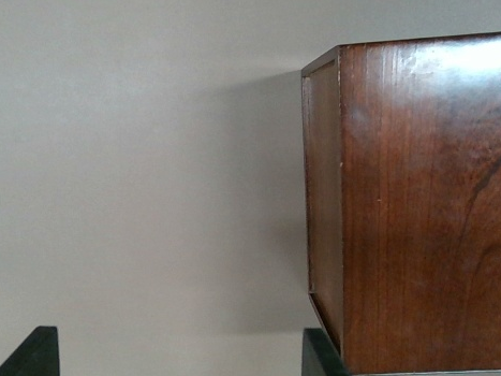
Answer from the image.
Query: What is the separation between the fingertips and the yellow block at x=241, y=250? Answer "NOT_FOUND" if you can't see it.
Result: NOT_FOUND
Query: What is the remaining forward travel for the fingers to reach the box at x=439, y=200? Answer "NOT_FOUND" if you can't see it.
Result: 10 inches.
